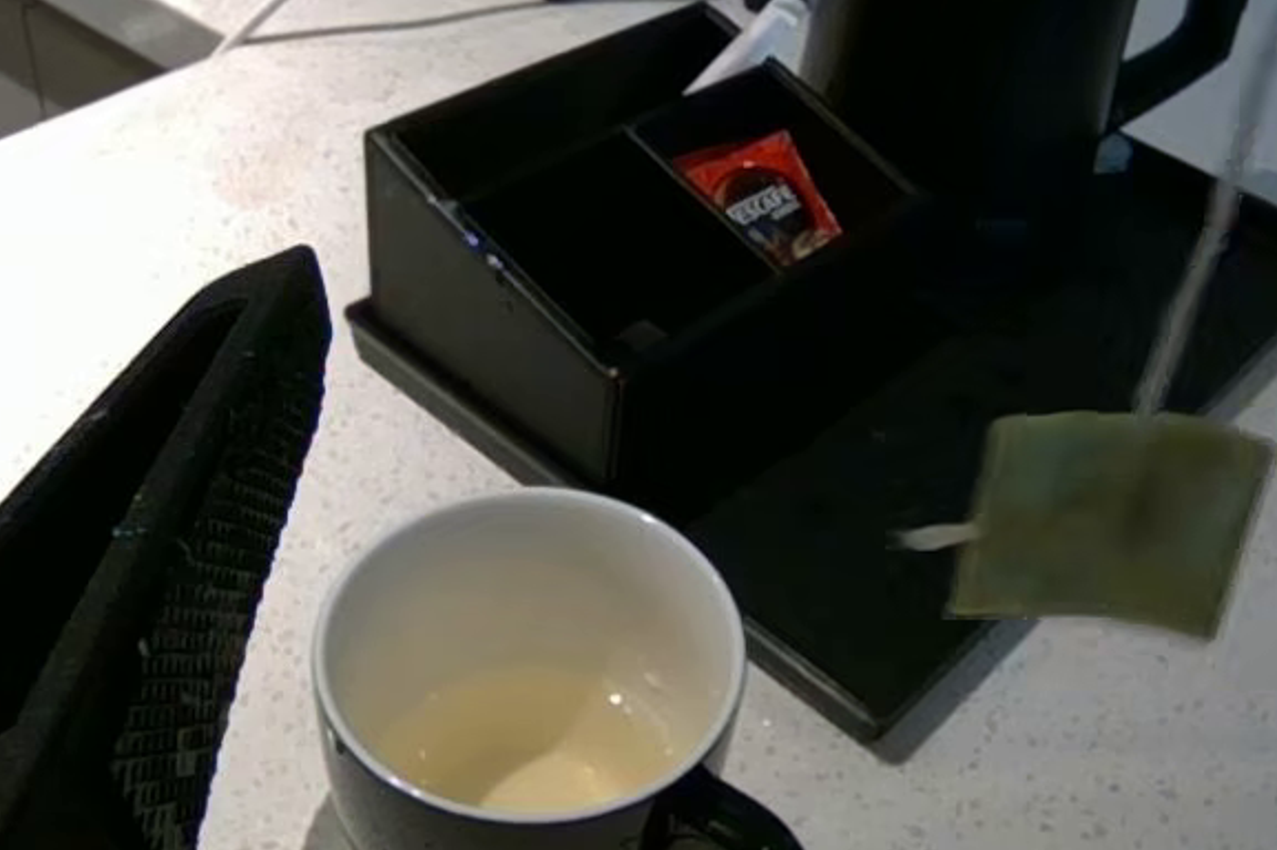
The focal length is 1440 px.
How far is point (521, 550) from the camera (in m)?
0.347
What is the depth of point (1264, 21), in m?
0.813
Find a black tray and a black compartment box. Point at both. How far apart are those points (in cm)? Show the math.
Black tray: at (857, 634), depth ≈ 43.8 cm
Black compartment box: at (660, 350), depth ≈ 43.5 cm
Offset across the image ≈ 10.5 cm
Depth offset = 43.8 - 43.5 = 0.3 cm
Total distance = sqrt(offset across the image^2 + depth offset^2) = sqrt(10.5^2 + 0.3^2) = 10.5 cm
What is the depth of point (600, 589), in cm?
34.9
